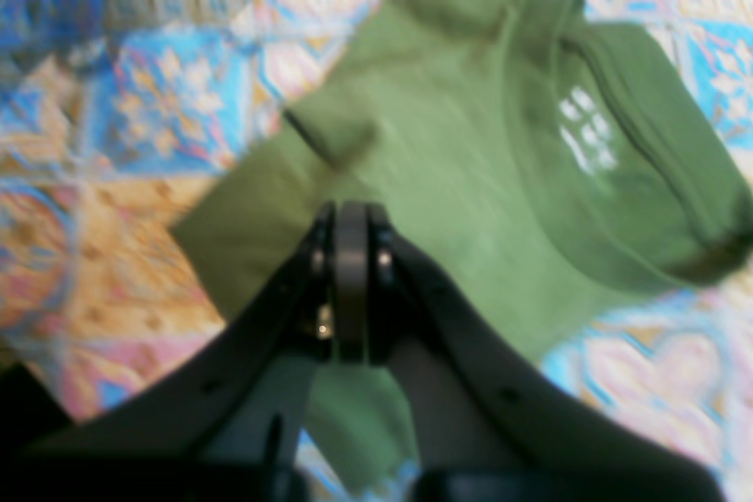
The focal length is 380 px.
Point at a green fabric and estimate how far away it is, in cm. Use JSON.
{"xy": [500, 117], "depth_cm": 22.1}
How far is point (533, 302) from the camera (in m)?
0.206
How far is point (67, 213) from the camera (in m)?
0.216
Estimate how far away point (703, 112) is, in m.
0.223
